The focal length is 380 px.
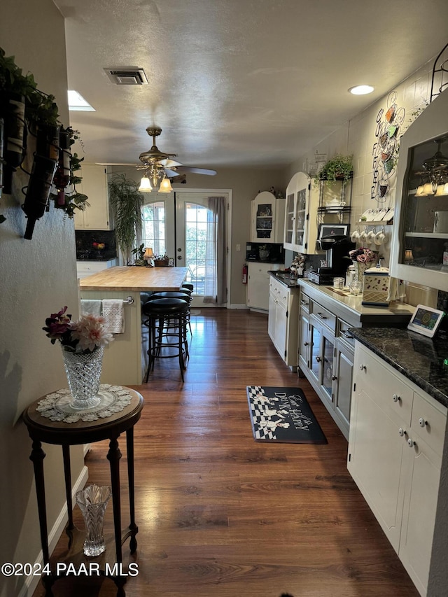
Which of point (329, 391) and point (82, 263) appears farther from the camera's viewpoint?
point (82, 263)

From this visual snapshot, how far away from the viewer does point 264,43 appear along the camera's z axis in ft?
7.11

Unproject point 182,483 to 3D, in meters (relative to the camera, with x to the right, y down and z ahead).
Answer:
(-0.24, 1.09, 2.26)

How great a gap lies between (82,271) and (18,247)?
5.04 metres

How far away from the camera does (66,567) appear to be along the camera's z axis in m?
1.59

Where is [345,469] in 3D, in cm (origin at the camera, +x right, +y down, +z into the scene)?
(77, 108, 243)

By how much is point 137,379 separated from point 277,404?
1343mm

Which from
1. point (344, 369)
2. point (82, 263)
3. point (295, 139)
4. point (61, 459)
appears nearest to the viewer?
point (61, 459)

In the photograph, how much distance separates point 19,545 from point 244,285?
590 centimetres

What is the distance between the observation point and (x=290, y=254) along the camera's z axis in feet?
19.1

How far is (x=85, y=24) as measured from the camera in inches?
78.9

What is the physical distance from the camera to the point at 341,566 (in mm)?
1708

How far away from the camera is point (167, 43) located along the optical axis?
2191 mm

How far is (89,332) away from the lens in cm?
143

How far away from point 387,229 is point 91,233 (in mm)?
5072

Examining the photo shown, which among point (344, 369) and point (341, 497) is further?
point (344, 369)

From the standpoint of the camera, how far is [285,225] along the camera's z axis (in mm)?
5305

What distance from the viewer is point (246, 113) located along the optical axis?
3457 mm

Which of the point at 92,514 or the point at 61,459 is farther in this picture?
the point at 61,459

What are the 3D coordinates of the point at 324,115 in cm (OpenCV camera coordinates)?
(92, -167, 350)

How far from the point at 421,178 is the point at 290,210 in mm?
3049

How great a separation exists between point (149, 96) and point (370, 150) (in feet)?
6.04

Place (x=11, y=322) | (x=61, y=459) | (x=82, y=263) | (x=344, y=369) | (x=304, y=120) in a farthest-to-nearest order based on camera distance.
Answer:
1. (x=82, y=263)
2. (x=304, y=120)
3. (x=344, y=369)
4. (x=61, y=459)
5. (x=11, y=322)
